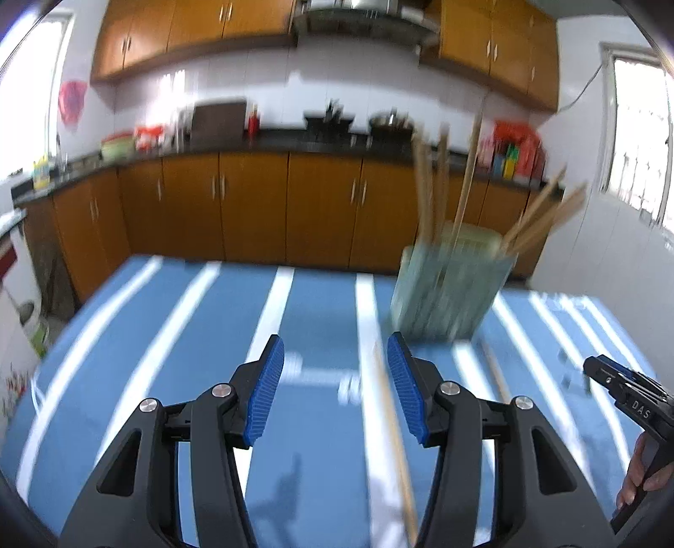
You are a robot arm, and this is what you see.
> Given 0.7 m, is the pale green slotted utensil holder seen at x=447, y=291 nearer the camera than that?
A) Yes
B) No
A
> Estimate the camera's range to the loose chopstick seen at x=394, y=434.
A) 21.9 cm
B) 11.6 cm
A
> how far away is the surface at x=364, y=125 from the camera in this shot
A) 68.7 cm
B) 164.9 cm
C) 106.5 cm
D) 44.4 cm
B
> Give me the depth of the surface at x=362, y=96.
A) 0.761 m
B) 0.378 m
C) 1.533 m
C
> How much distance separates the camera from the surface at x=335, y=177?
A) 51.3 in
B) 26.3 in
A
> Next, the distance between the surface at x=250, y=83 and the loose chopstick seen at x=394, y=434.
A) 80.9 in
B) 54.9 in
A
